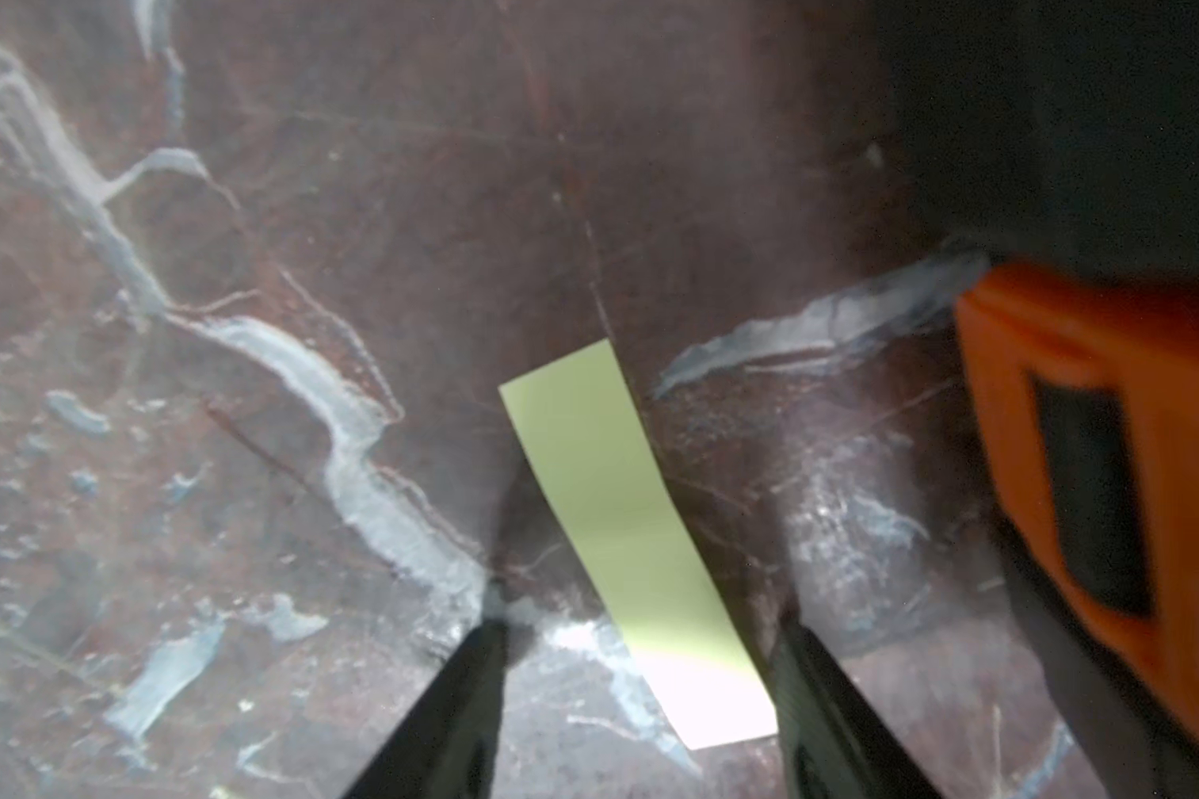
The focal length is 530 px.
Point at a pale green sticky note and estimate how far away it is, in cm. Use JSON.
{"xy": [572, 411], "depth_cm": 8.6}
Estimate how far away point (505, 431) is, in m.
0.09
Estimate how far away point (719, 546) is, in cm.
9.2
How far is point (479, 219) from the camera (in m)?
0.08
